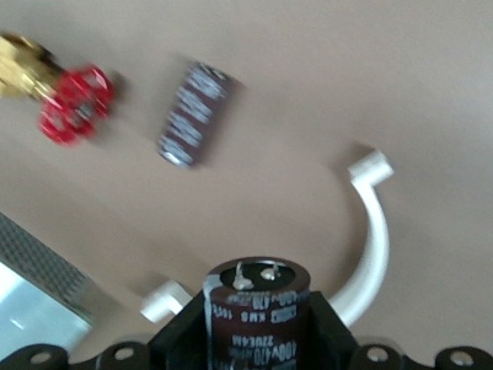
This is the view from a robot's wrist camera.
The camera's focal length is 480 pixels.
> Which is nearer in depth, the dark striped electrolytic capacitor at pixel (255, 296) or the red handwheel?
the dark striped electrolytic capacitor
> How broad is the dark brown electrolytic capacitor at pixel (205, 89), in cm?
2.9 cm
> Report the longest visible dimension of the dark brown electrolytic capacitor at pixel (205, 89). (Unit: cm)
6.4 cm
